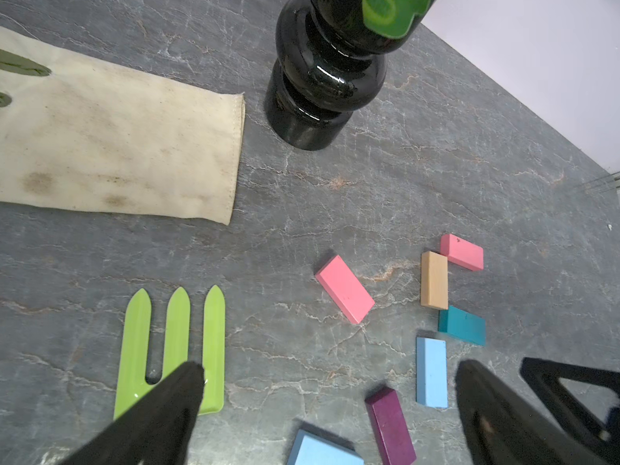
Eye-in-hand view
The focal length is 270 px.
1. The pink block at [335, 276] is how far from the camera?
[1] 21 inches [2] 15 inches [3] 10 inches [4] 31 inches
[3] 10 inches
